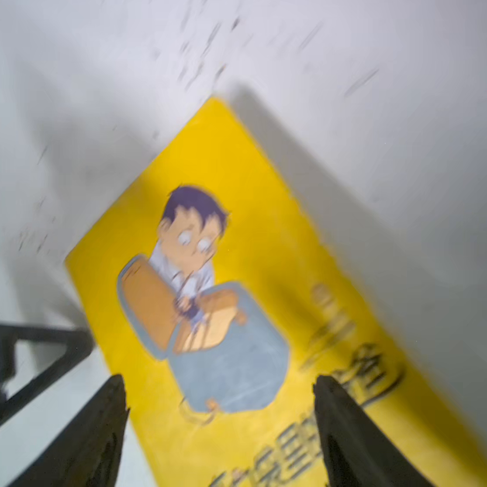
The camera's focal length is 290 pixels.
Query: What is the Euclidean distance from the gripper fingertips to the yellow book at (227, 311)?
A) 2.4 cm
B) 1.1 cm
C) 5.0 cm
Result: C)
